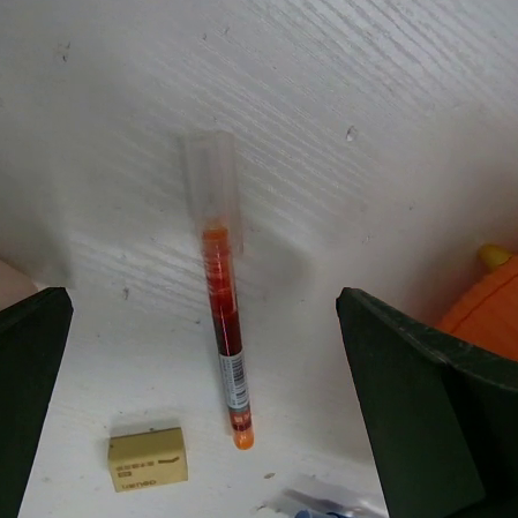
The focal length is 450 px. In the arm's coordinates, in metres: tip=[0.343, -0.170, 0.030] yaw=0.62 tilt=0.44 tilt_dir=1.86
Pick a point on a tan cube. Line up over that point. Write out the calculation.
Tan cube: at (150, 459)
Where the gripper would land: (199, 278)
Gap right in the image ~ -0.023 m
Gap up in the image ~ -0.083 m
Image right, in the arm's axes = (cos(yaw), sin(yaw)) = (cos(0.62), sin(0.62)) = (0.814, 0.581)
Image up, in the arm's axes = (-sin(yaw), cos(yaw)) = (-0.581, 0.814)
Move = gap right * image right + gap up * image up = -0.023 * (0.814, 0.581) + (-0.083) * (-0.581, 0.814) = (0.030, -0.081) m
Target = tip + move = (0.343, -0.170) + (0.030, -0.081) = (0.373, -0.251) m
Length of the move = sqrt(0.030**2 + (-0.081)**2) = 0.086 m
Lined up before moving (within 0.02 m)? 0.086 >= 0.02, so no
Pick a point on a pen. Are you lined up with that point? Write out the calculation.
Pen: at (209, 151)
Where the gripper would land: (199, 278)
Gap right in the image ~ 0.005 m
Gap up in the image ~ 0.046 m
Image right, in the arm's axes = (cos(yaw), sin(yaw)) = (cos(0.62), sin(0.62)) = (0.814, 0.581)
Image up, in the arm's axes = (-sin(yaw), cos(yaw)) = (-0.581, 0.814)
Move = gap right * image right + gap up * image up = 0.005 * (0.814, 0.581) + 0.046 * (-0.581, 0.814) = (-0.023, 0.040) m
Target = tip + move = (0.343, -0.170) + (-0.023, 0.040) = (0.320, -0.130) m
Length of the move = sqrt((-0.023)**2 + 0.040**2) = 0.046 m
Lined up (within 0.02 m)? 0.046 >= 0.02, so no
